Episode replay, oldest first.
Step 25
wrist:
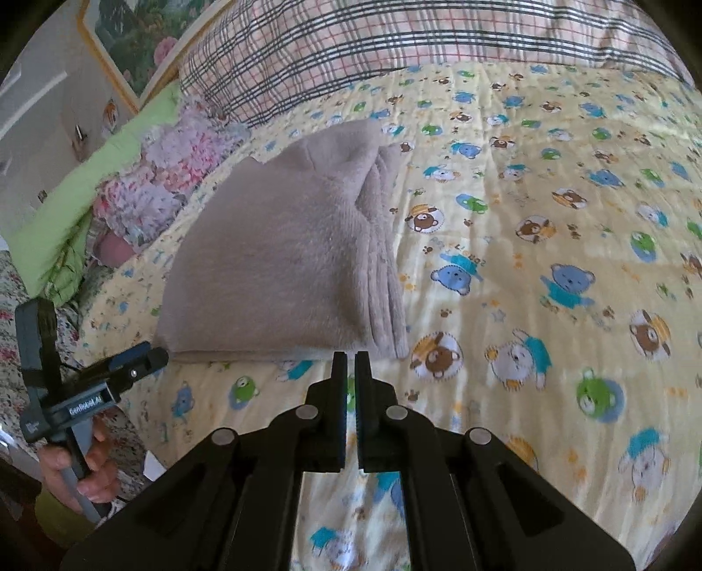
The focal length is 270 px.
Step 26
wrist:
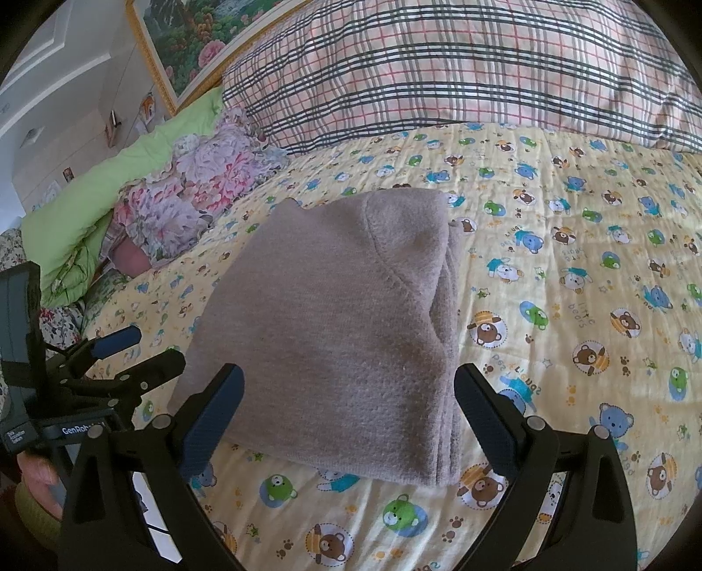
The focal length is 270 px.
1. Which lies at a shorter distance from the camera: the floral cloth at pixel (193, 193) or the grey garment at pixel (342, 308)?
The grey garment
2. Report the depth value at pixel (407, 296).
Approximately 0.155 m
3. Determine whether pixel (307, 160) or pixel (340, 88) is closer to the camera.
Pixel (340, 88)
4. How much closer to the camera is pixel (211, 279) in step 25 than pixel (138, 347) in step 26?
0.123 m
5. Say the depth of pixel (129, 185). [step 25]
Approximately 0.448 m
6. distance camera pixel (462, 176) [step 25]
Approximately 0.221 m
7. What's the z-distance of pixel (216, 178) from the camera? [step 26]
Approximately 0.541 m
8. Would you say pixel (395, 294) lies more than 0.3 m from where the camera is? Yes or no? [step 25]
No
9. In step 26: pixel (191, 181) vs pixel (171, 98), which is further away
Pixel (171, 98)
